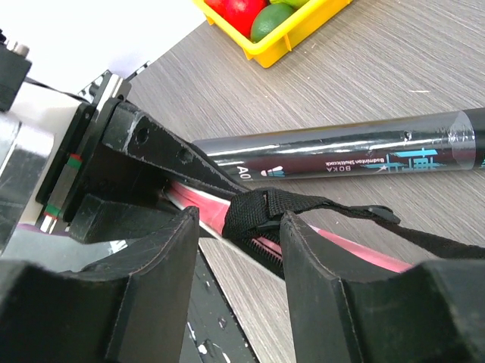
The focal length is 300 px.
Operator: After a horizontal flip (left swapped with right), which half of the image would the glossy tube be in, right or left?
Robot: Left
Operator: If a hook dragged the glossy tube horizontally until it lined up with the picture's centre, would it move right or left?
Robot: Left
